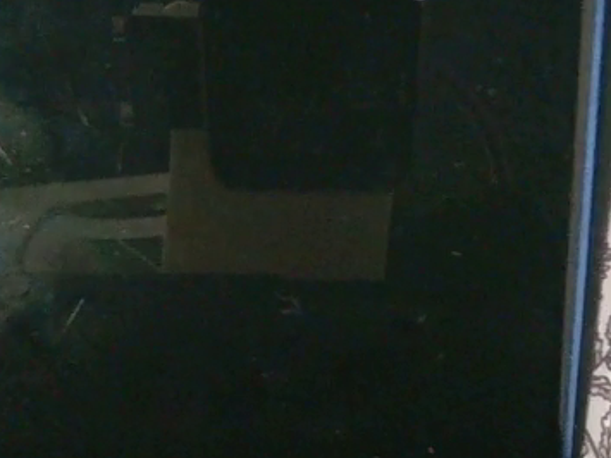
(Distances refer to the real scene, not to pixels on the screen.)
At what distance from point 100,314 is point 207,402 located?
0.016 metres

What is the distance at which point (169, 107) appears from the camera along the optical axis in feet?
0.255

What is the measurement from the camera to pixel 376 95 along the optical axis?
0.261ft

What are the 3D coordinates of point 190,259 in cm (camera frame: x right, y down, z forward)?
(-1.3, 0.3, 8.1)

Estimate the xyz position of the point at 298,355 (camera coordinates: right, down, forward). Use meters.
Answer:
(-0.001, 0.015, 0.084)

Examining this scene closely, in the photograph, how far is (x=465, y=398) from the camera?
8.7cm

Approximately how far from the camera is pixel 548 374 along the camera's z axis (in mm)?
88

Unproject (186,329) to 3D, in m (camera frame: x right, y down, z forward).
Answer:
(-0.014, 0.011, 0.083)

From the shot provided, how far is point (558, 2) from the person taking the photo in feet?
0.263

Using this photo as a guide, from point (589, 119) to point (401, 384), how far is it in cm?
3.6

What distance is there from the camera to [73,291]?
8.1 cm

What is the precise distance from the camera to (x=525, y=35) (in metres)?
0.080

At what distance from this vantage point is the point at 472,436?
0.290 feet

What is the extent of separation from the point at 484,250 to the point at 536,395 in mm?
19

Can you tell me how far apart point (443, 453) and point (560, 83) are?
4.4 cm

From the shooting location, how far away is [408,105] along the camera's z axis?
8.0 centimetres

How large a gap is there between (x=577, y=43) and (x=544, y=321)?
3.1 cm

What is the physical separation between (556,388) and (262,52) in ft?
0.170
